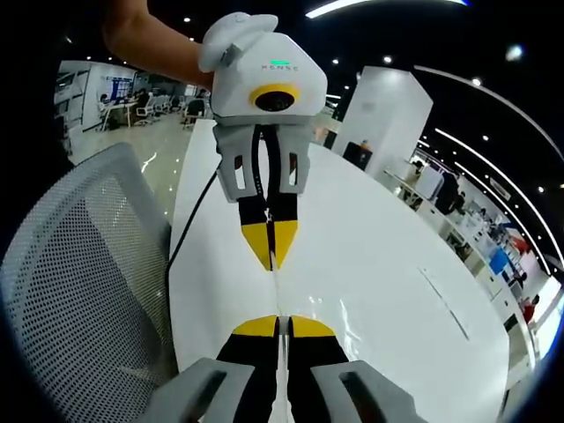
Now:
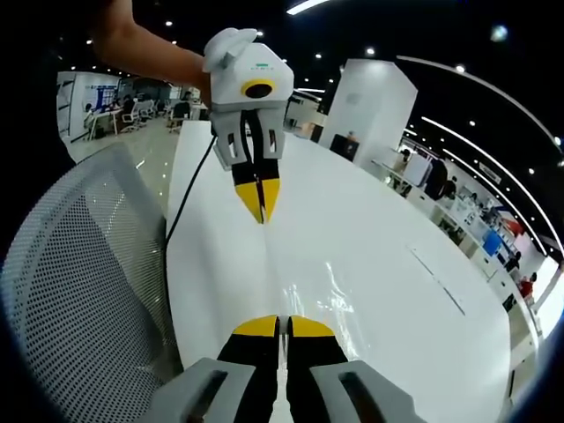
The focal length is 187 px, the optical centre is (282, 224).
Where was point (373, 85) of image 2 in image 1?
[389, 94]
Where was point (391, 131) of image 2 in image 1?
[405, 142]
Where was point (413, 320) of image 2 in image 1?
[417, 344]
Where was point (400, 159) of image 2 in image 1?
[412, 170]
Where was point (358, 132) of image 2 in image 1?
[372, 141]
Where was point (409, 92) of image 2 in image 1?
[424, 103]
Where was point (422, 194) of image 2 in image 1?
[432, 207]
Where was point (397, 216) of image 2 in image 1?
[408, 232]
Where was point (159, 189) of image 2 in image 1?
[168, 185]
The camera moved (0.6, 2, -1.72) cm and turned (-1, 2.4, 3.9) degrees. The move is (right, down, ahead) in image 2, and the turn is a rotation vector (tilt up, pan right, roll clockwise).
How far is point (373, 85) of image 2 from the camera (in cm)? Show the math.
In image 1: (389, 94)
Lens distortion: too large to triangulate
Estimated depth ≈ 186.0 cm
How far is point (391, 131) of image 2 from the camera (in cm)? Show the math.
In image 1: (405, 142)
Lens distortion: too large to triangulate
Estimated depth ≈ 230.3 cm
